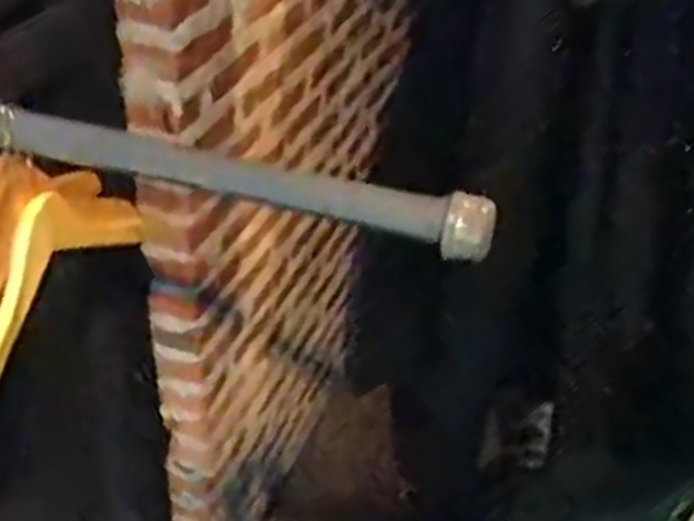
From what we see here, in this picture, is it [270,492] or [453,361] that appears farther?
[453,361]

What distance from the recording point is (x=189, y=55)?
118.9cm

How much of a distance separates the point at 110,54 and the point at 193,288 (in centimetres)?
37.0

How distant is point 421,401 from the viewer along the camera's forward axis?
2049 millimetres

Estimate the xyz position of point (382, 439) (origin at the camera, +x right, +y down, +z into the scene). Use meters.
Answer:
(0.076, 0.387, 2.060)

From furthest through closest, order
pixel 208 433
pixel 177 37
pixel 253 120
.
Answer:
pixel 208 433, pixel 253 120, pixel 177 37

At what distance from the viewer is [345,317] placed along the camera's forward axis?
1.983 metres

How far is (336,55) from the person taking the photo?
5.657 feet

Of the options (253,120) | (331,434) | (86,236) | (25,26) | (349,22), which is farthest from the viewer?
(331,434)

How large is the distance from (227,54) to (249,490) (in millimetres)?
828

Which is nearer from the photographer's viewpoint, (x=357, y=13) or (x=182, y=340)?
(x=182, y=340)

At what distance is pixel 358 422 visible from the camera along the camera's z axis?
2.033 metres

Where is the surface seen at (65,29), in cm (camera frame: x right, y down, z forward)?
(-30.5, -25.0, 104.7)

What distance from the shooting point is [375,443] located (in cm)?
205.3

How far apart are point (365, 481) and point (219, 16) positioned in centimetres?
113.5

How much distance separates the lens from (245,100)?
1.355 m

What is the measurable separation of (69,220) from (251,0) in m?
0.608

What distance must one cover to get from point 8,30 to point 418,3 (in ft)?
3.750

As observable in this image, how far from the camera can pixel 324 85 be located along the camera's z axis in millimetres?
1688

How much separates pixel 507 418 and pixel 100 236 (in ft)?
4.388

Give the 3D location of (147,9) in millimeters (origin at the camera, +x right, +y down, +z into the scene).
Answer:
(-233, -292, 1132)

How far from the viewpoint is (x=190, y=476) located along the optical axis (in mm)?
1621

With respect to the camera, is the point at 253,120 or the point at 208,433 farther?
the point at 208,433
